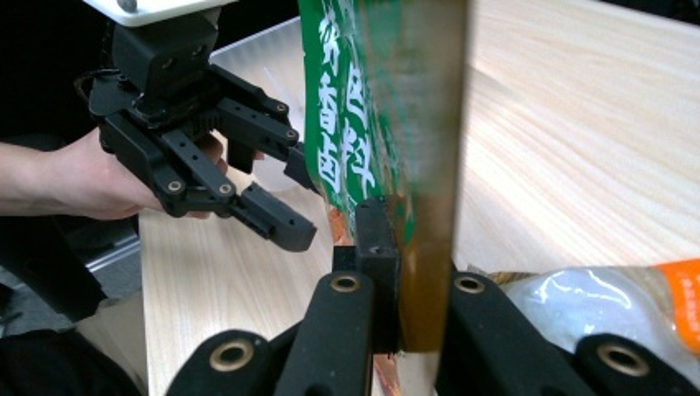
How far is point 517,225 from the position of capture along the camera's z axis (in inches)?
10.38

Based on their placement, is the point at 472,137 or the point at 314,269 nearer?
the point at 314,269

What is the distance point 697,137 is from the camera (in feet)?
0.922

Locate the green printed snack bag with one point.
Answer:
(377, 106)

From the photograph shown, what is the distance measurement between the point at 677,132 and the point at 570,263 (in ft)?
0.532

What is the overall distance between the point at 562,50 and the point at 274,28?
31.9cm

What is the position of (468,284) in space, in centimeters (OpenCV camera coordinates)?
(2.4, 1.7, 7.2)

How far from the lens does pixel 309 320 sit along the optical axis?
0.061m

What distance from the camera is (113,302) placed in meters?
0.413

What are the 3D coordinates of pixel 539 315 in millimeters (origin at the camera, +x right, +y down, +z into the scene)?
(97, 61, 183)

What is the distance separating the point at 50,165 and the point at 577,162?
1.281 feet

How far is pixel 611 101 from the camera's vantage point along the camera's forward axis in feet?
1.080

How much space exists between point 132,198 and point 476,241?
9.25 inches

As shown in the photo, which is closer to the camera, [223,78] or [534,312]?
[534,312]

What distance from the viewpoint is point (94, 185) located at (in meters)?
0.229

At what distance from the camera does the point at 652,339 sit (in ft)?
0.563

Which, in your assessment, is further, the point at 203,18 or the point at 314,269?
the point at 314,269

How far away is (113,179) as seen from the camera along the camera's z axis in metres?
0.223
